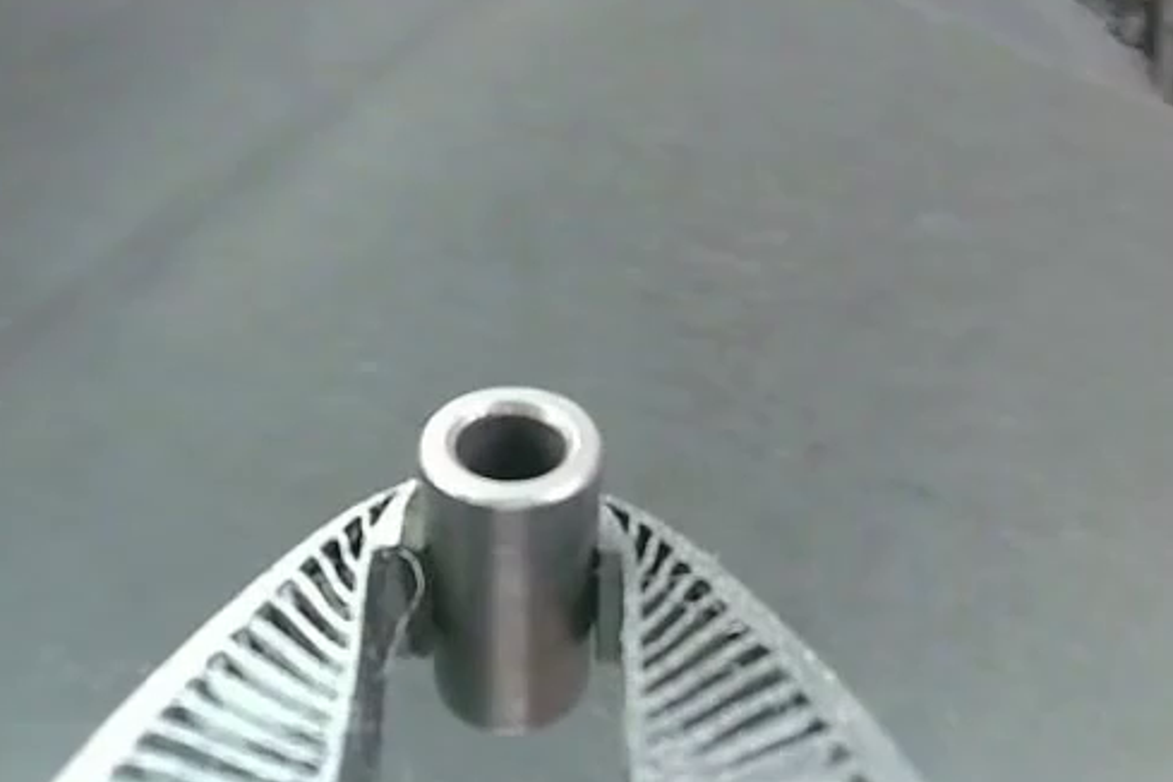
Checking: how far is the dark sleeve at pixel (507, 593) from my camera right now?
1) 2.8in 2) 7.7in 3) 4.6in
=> 3
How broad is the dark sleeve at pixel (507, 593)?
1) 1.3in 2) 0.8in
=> 2
